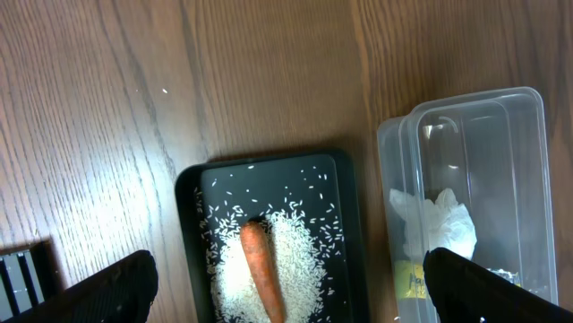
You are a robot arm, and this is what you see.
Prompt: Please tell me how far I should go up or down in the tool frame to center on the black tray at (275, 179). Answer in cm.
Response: down by 9.6 cm

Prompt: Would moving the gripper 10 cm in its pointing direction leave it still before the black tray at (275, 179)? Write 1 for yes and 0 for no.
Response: 1

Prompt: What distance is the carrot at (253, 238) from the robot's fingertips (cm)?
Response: roughly 23.1 cm

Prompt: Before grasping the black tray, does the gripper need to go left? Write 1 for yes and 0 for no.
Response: 1

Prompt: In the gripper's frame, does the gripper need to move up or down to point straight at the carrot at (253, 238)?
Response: down

